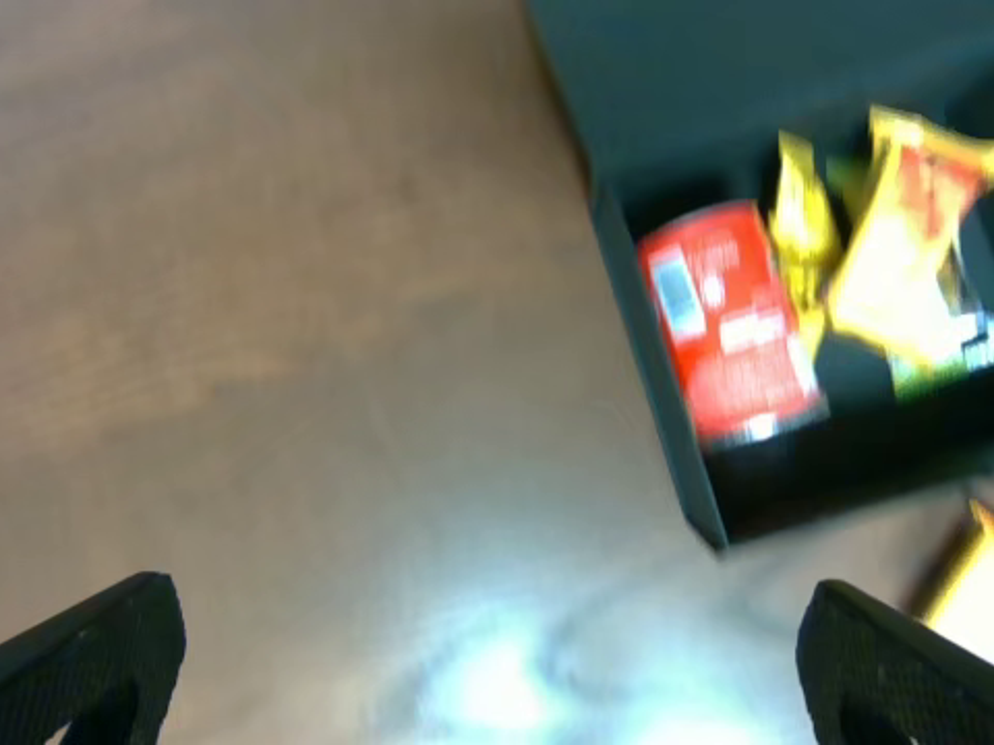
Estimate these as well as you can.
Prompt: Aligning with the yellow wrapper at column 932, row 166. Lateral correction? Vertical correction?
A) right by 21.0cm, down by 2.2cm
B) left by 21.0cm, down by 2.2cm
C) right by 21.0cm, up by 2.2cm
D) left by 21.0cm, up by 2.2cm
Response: C

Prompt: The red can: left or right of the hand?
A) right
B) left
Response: A

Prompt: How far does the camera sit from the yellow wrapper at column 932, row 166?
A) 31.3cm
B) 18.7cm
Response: A

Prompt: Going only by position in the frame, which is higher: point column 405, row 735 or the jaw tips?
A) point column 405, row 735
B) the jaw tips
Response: B

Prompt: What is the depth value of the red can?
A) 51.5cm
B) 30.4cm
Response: B

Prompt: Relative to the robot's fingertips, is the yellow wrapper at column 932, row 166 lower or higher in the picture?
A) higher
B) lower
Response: A

